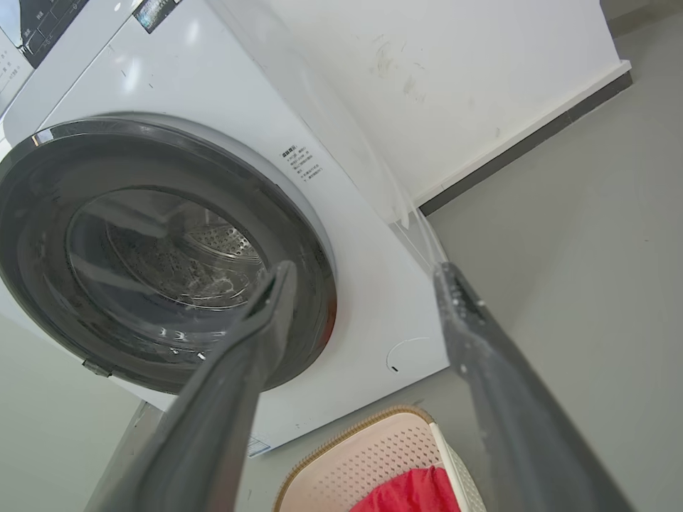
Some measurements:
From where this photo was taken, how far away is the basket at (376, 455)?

About 55.9 cm

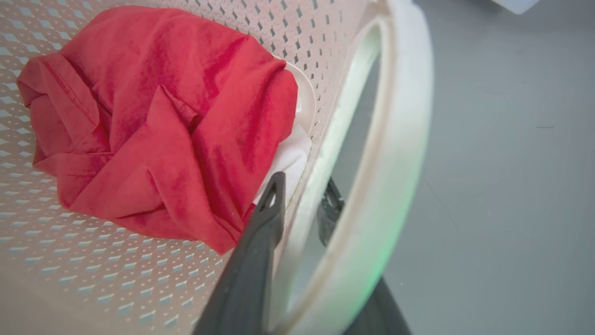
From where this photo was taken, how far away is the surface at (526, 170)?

About 19.7 cm

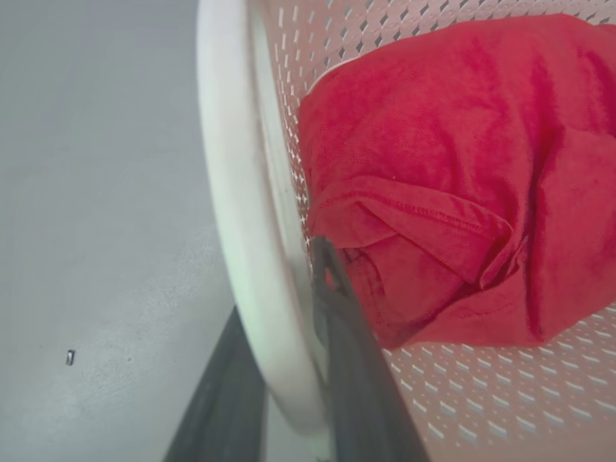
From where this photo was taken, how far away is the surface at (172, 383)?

About 24.0 cm

